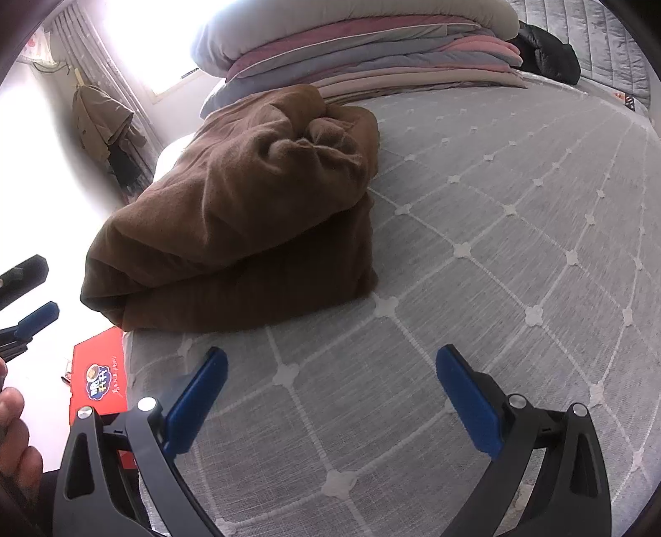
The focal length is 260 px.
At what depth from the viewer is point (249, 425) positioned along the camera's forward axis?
0.384 ft

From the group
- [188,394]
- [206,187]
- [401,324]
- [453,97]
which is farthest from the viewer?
[453,97]

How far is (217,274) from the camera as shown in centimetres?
15.5

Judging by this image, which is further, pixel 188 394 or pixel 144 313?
pixel 144 313

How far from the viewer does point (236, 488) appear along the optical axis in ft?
0.299

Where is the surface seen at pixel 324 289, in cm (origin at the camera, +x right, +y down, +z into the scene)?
(-0.4, 1.2, 15.1)

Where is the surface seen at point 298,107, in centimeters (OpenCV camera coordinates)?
(-2.5, -12.9, 17.7)

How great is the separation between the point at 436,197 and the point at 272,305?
0.157 metres

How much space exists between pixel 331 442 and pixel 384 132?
0.359 metres

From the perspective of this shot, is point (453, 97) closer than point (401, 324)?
No

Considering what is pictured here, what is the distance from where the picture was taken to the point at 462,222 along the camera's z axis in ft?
0.575

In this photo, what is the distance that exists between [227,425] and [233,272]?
93mm

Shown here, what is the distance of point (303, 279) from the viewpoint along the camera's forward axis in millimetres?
149

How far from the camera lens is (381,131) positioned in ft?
1.073

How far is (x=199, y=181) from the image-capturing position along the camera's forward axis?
0.118 meters

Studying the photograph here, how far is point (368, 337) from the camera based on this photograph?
13.7 cm

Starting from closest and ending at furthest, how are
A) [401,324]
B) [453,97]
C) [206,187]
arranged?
[206,187]
[401,324]
[453,97]

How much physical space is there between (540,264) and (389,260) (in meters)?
0.109

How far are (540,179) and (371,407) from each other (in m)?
0.258

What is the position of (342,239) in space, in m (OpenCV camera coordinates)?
(0.007, -0.016, 0.143)

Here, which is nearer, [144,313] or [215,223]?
[215,223]

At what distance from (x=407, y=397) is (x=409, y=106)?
46.4 cm

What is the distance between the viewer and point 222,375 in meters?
0.103
